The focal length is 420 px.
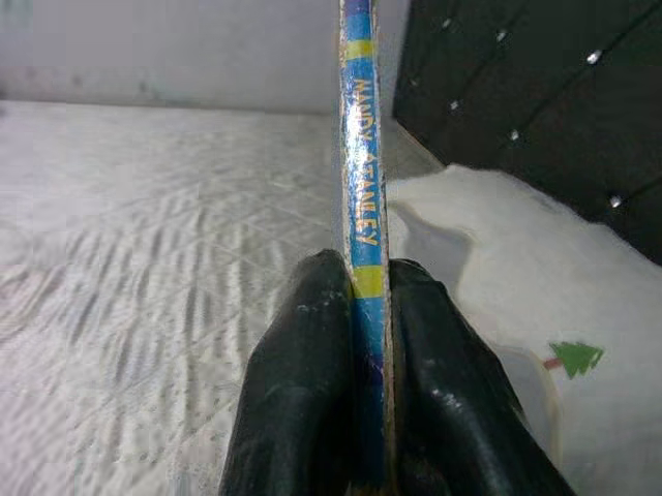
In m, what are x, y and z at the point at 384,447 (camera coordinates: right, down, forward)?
(0.008, 0.033, 0.069)

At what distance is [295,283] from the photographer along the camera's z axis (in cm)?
8.1

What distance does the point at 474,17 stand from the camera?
3.320ft

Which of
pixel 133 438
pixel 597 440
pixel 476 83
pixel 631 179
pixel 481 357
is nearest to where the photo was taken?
pixel 481 357

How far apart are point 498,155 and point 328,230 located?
43.4 centimetres

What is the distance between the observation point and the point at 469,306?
0.525 meters

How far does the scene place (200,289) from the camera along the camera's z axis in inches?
25.54

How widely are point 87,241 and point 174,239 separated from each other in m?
0.143

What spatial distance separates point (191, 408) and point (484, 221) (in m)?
0.457

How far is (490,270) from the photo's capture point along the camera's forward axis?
53.5 centimetres

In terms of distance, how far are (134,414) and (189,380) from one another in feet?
0.225

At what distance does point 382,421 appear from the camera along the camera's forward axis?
0.070m

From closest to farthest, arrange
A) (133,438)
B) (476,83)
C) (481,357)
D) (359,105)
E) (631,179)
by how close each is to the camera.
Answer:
(481,357) < (359,105) < (133,438) < (631,179) < (476,83)

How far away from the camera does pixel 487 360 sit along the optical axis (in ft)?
0.214

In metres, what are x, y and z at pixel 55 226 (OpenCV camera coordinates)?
(-0.503, -0.038, 0.750)

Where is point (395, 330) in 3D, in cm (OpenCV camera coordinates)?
(1.1, 1.4, 7.4)

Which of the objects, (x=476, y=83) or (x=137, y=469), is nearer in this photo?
(x=137, y=469)

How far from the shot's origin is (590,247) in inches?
21.29

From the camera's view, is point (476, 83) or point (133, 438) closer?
point (133, 438)

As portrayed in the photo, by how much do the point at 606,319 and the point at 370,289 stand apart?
0.477 m

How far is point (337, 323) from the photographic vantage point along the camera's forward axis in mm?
67

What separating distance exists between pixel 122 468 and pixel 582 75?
88.2 centimetres
